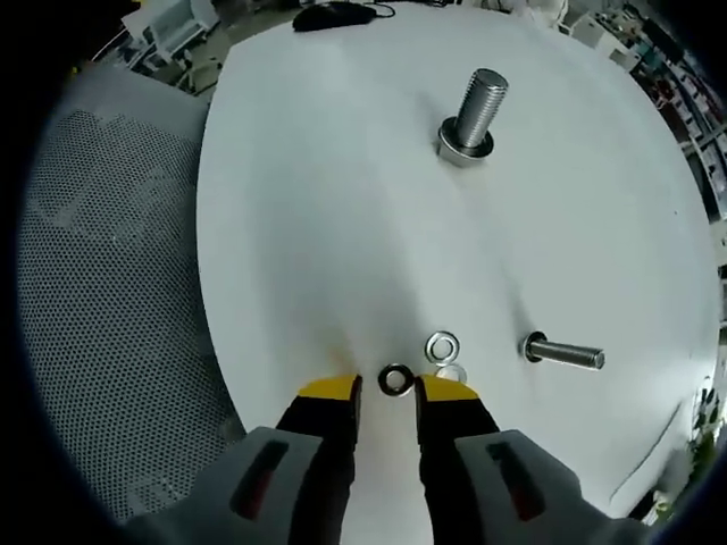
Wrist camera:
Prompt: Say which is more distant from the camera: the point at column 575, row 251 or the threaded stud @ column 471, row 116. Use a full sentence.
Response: Checking the point at column 575, row 251 against the threaded stud @ column 471, row 116, the farther from the camera turns out to be the point at column 575, row 251.

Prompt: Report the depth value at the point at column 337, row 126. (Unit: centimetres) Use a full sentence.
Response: Relative to the camera, the point at column 337, row 126 sits at a depth of 14.9 centimetres.

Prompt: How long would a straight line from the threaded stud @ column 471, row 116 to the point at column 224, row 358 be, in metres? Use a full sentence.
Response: Measured in 3D, the distance from the threaded stud @ column 471, row 116 to the point at column 224, row 358 is 0.208 metres.

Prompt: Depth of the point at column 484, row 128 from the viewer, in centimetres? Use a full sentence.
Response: The distance between the lens and the point at column 484, row 128 is 11.0 centimetres.

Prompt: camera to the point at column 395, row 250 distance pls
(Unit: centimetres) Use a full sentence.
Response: In camera coordinates, the point at column 395, row 250 has a depth of 13.4 centimetres.

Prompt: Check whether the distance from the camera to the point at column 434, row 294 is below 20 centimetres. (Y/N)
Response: Y

